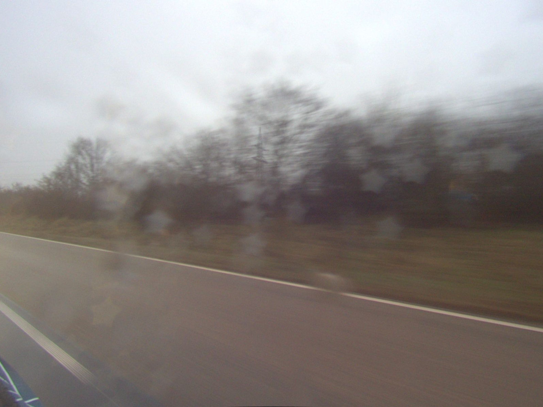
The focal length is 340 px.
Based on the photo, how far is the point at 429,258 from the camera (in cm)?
779

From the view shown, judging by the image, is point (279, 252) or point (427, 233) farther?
point (279, 252)

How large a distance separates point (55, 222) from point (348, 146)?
2603cm

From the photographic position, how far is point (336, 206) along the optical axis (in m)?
11.5

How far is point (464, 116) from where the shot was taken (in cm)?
1003

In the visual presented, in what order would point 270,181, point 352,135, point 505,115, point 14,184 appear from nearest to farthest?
point 505,115 < point 352,135 < point 270,181 < point 14,184

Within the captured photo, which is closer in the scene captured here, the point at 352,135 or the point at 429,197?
the point at 429,197

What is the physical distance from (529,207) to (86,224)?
24086 mm

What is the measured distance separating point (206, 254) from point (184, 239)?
10.9ft

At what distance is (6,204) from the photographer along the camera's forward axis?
4341 centimetres

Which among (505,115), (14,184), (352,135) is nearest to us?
(505,115)

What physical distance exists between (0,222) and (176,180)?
3339 cm

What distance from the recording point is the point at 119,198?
68.3 feet

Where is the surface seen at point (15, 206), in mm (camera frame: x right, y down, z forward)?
(-29760, 330, 39519)

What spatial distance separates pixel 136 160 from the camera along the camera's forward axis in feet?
72.8

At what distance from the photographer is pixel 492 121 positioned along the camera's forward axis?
9.14 metres

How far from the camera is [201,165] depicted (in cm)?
1765

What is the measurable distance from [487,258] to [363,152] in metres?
5.54

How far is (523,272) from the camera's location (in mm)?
6351

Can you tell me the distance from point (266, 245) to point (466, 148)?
21.3 ft

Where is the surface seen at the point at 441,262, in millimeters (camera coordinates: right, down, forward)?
(3786, 1280, 7546)

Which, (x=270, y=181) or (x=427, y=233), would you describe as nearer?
(x=427, y=233)

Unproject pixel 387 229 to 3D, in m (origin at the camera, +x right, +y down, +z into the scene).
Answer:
(3.22, 0.69, 9.40)
